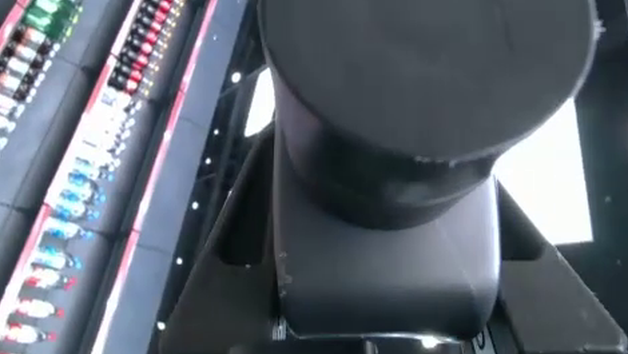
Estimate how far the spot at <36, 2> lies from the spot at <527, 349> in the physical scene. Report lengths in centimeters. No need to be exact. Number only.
263
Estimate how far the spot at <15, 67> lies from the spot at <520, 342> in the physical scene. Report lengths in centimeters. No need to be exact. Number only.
249
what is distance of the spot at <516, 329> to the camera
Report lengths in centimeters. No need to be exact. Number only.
7
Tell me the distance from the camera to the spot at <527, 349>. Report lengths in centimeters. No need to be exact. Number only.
7
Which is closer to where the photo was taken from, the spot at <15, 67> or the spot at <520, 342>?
spot at <520, 342>
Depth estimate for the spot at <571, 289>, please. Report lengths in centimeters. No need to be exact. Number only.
8
